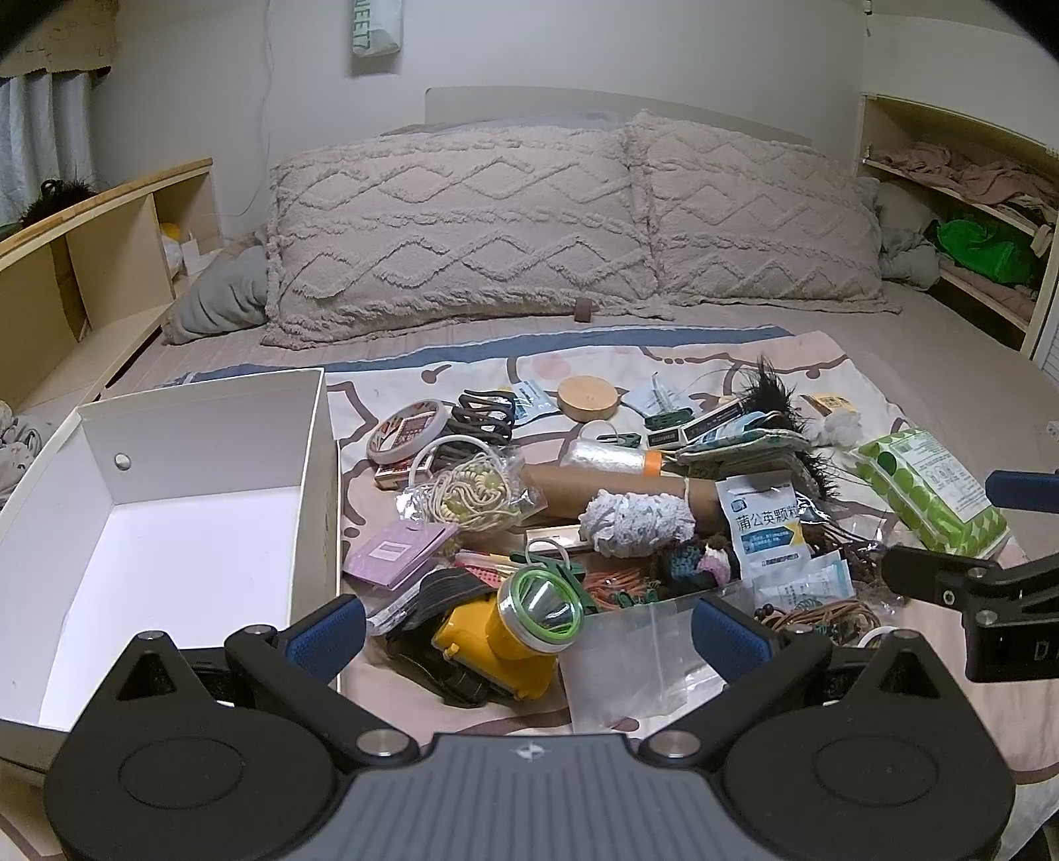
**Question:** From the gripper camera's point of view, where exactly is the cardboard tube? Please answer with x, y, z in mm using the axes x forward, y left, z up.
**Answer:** (386, -32, -3)

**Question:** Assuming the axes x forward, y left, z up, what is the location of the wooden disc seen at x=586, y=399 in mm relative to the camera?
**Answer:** (527, -64, 93)

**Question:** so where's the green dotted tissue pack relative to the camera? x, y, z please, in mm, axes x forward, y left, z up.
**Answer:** (349, -391, -15)

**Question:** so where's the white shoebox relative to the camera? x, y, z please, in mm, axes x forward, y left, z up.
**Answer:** (382, 324, -26)

